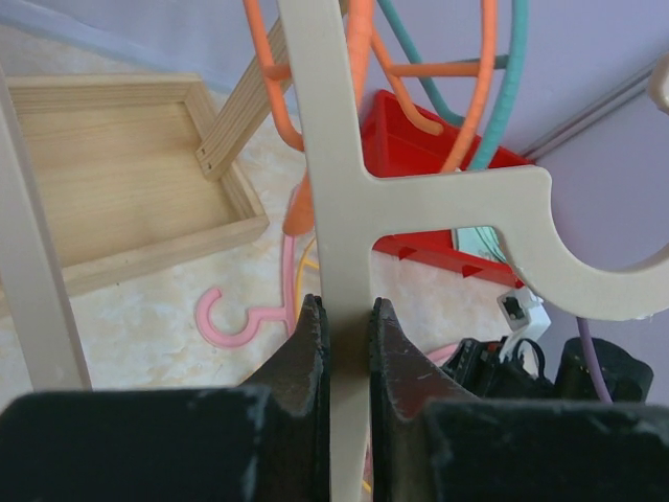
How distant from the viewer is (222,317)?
21.90 inches

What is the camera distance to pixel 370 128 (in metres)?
0.78

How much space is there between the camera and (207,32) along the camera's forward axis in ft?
2.11

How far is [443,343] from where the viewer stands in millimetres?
726

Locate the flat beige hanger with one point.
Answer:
(343,156)

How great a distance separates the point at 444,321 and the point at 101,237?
0.52m

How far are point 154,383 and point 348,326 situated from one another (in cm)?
42.9

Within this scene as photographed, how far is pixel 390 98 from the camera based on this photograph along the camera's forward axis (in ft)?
2.53

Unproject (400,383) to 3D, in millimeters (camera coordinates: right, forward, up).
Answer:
(12, 78, -23)

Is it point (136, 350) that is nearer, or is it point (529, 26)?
point (136, 350)

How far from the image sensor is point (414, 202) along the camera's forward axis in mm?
121

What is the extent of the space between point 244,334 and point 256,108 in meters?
0.27

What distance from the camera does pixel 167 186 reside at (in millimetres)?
581

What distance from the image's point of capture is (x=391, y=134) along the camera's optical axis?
84.2 cm

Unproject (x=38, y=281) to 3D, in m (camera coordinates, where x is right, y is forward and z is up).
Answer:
(-0.095, 0.148, -0.010)

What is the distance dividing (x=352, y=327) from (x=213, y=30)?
2.078 feet

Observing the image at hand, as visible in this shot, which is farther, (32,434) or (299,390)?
(299,390)

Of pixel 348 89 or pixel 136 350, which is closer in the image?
pixel 348 89
